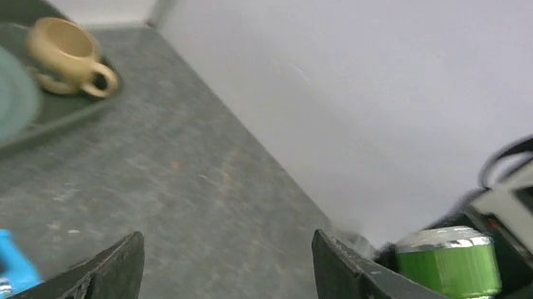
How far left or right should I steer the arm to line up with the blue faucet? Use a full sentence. The left/right displacement of the blue faucet relative to the tool tip is 21.9 centimeters left.
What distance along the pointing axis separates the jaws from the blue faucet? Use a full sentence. For the fingertips to be even with the blue faucet, the arm must advance 9.7 centimeters.
